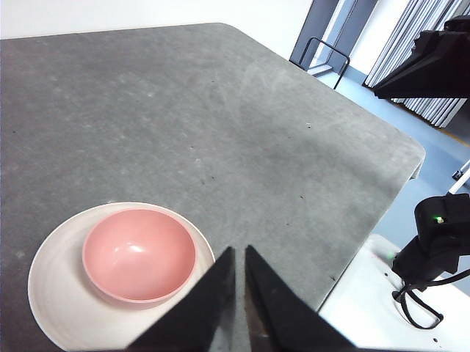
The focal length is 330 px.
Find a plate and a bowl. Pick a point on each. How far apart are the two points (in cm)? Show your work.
Plate: pixel (81, 322), depth ≈ 34.7 cm
Bowl: pixel (139, 251), depth ≈ 42.3 cm
Gap across the image ≈ 6.8 cm
Depth gap = 42.3 - 34.7 = 7.6 cm
Straight-line distance = sqrt(gap across the image^2 + depth gap^2) = sqrt(6.8^2 + 7.6^2) = 10.2 cm
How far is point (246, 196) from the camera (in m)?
0.558
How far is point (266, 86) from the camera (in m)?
0.896
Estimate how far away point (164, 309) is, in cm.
38.4
